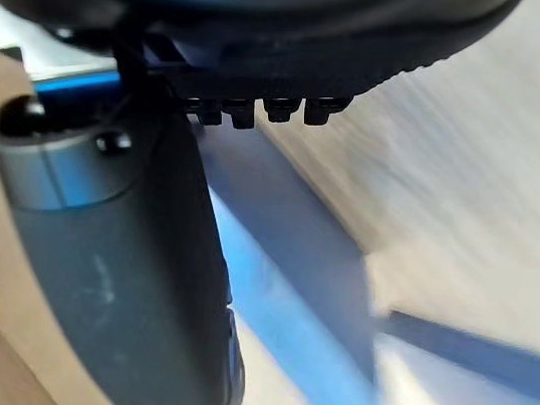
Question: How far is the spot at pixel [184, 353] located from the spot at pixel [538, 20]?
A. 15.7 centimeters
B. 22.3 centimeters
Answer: A.

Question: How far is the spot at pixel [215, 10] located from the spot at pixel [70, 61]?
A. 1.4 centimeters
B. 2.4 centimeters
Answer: B.

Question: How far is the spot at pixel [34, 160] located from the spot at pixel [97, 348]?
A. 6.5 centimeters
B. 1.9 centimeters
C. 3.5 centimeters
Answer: C.

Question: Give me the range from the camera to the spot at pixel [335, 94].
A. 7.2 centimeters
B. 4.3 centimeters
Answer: A.

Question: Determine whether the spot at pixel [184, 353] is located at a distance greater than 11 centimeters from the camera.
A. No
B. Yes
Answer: A.

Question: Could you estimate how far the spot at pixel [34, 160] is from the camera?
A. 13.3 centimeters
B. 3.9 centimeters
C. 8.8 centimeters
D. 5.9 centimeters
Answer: B.

